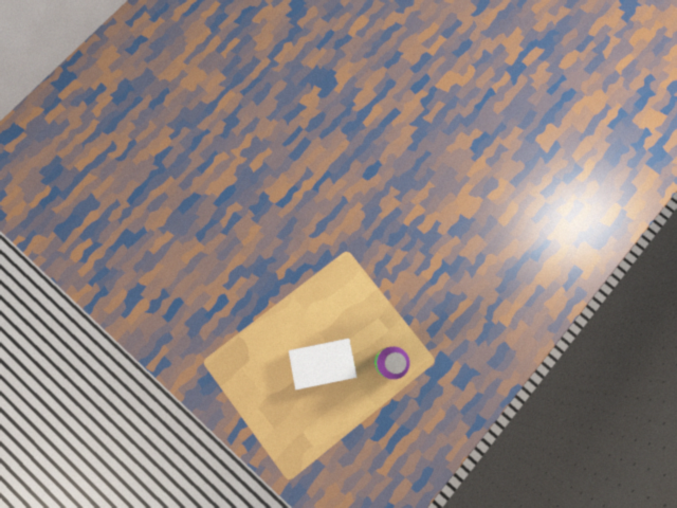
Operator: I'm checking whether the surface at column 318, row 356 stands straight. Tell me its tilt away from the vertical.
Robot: 90°
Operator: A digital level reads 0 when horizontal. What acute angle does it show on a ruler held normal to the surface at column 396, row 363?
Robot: 90°
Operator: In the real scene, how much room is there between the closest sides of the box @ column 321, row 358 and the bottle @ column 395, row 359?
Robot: 33 millimeters
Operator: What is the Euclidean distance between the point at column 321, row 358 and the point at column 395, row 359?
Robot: 134 millimeters
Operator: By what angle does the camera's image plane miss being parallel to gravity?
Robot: 79°
